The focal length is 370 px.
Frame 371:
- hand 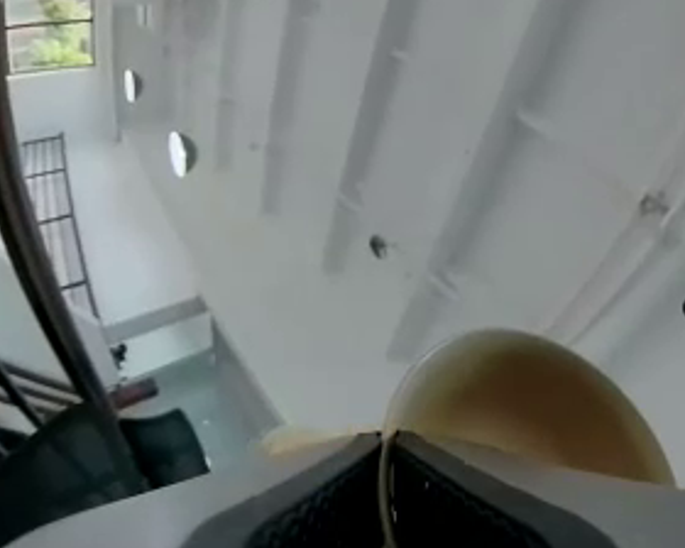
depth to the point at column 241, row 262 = 4.74 metres
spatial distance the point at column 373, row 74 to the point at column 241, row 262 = 2.83 metres
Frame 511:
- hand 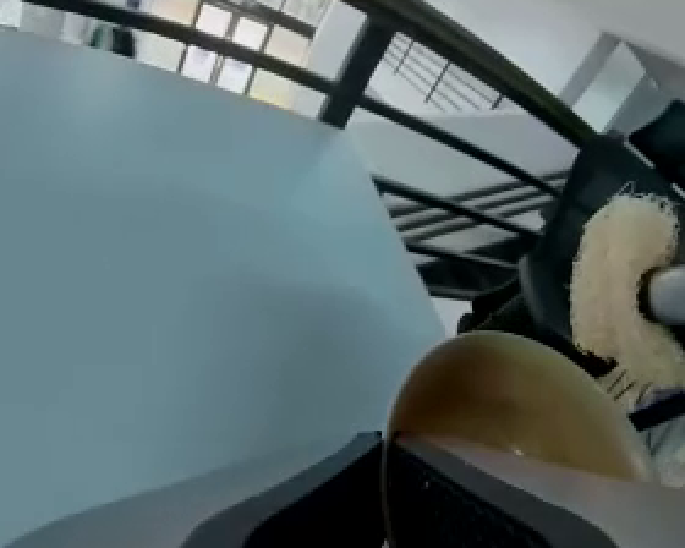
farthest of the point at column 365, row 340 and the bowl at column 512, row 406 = The point at column 365, row 340
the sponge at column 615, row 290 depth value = 0.13 metres
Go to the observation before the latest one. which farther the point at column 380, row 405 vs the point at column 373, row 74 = The point at column 380, row 405
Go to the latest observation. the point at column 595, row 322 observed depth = 0.14 metres
